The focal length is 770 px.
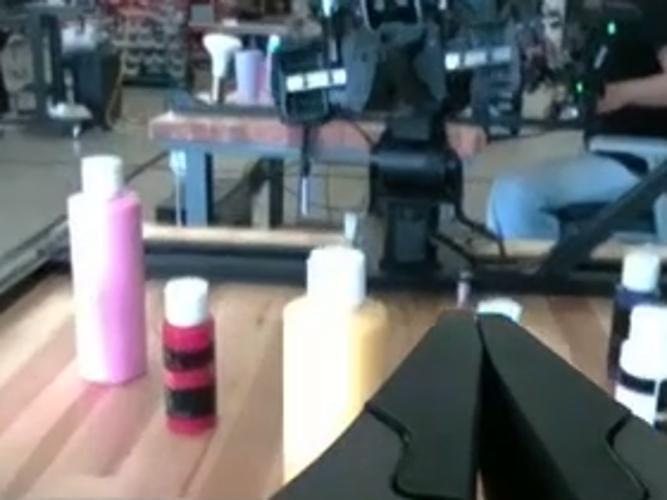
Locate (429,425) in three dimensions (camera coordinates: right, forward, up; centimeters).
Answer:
(0.9, 7.2, -1.6)

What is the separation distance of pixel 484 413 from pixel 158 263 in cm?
75.3

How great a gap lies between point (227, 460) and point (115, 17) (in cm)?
504.4

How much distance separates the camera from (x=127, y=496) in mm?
461

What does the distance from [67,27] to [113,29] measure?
291 mm

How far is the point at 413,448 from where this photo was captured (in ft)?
0.22

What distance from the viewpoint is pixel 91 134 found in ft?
17.67

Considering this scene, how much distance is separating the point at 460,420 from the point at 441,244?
0.72 m

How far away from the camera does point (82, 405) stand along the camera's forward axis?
56.1 cm

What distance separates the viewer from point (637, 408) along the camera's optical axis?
1.559 ft

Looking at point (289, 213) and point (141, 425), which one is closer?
point (141, 425)

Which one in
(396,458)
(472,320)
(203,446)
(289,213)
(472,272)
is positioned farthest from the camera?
(289,213)

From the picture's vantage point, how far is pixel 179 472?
0.48 metres

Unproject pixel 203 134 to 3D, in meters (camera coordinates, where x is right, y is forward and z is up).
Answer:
(-0.297, 1.822, 0.269)

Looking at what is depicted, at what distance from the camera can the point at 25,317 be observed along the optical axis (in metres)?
0.71

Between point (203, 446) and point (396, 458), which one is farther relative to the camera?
point (203, 446)

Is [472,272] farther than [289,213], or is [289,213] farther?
[289,213]

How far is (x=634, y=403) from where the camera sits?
47.6 centimetres

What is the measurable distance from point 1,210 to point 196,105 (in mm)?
2590

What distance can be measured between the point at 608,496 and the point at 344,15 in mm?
590

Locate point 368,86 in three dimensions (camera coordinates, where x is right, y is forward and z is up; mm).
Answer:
(26, 558, 118)

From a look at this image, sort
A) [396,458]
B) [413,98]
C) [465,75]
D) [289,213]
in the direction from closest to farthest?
[396,458] < [413,98] < [465,75] < [289,213]

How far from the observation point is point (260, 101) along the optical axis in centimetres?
207.8
